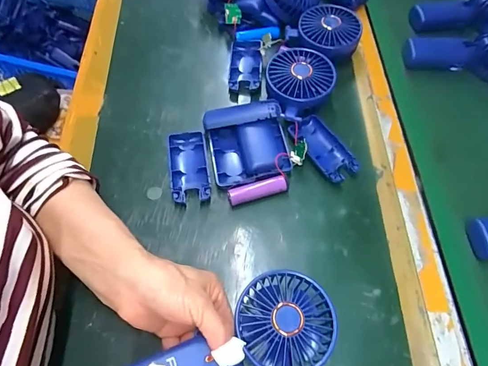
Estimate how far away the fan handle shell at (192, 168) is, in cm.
39.4
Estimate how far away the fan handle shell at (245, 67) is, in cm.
47.1
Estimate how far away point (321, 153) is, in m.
0.40
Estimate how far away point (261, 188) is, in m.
0.37
